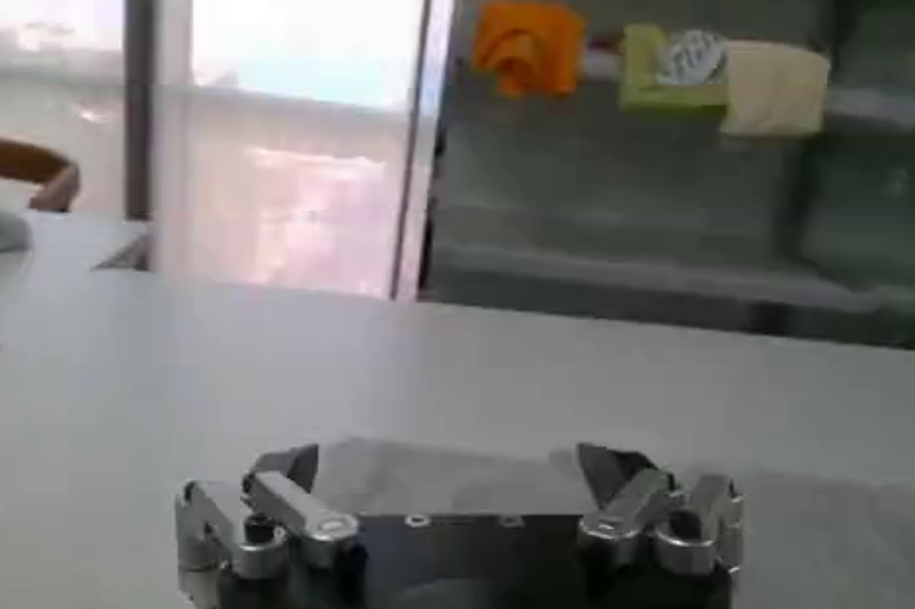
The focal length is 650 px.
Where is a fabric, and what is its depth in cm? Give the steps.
Position in the image: (777, 73)
Endpoints: (772, 136), (779, 45)
Apparent size = sqrt((779 - 772)^2 + (136 - 45)^2) = 91 px
True size ≈ 15.7 cm
Distance = focal length * true size / apparent size = 650 * 15.7 / 91 = 112.1 cm
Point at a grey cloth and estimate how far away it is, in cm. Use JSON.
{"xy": [865, 576], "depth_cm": 30.0}
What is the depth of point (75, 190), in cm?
139.0
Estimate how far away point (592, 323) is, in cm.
62.9
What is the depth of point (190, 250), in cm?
174.2
